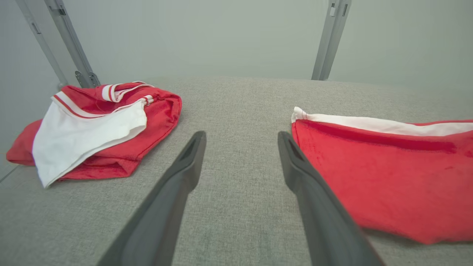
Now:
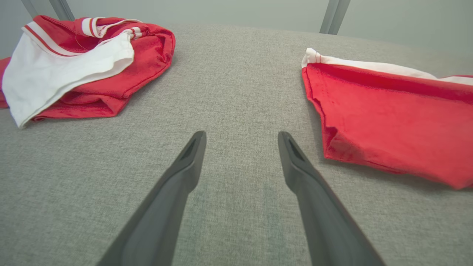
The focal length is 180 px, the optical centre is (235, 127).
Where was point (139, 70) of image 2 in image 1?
[151, 133]
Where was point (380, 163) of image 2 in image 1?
[362, 220]
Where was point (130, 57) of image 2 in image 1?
[144, 124]
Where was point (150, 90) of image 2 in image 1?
[159, 149]
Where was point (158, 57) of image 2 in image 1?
[167, 119]
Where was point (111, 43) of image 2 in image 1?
[128, 112]
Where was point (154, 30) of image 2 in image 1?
[164, 95]
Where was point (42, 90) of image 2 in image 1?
[67, 155]
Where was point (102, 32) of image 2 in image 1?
[119, 97]
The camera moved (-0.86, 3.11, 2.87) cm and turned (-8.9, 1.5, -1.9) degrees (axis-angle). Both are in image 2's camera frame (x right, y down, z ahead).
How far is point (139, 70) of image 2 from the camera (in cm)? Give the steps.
Match in image 1: (151, 133)
Lens distortion: small
Without the rotation = (151, 133) rotated by (8.9, -1.5, 1.9) degrees = (145, 102)
Parallax in y = 102 − 70 = 32 px
Pixels from centre = 102 − 127 = -25 px
Depth = (focal length × move down − pixels from centre × move ahead) ÷ parallax = (180 × 3.11 − (-25) × 2.87) ÷ 32 = (559.8 − (-71.75)) ÷ 32 = 631.55 ÷ 32 = 19.7 cm
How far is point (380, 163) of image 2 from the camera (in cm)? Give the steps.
Match in image 1: (362, 220)
Lens distortion: small
Without the rotation = (362, 220) rotated by (8.9, -1.5, 1.9) degrees = (345, 189)
Parallax in x = 345 − 380 = -35 px
Pixels from centre = 345 − 235 = 110 px
Depth = (focal length × move right − pixels from centre × move ahead) ÷ parallax = (180 × (-0.86) − 110 × 2.87) ÷ (-35) = (-154.8 − 315.7) ÷ (-35) = -470.5 ÷ (-35) = 13.4 cm
